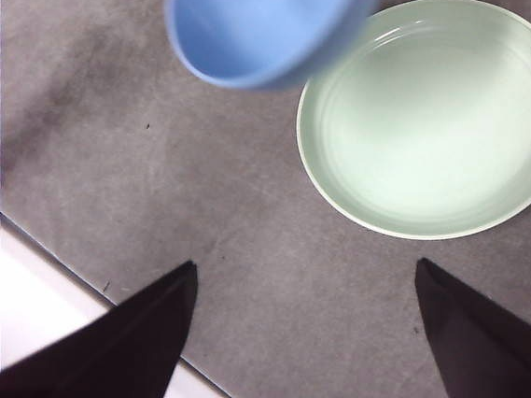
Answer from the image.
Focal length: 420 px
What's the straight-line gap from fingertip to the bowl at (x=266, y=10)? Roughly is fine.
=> 26 cm
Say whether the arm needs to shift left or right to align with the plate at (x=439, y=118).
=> right
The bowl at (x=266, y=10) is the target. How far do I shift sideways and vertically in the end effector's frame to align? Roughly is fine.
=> 3 cm to the left / 7 cm up
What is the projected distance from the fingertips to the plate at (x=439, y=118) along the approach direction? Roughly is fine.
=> 22 cm
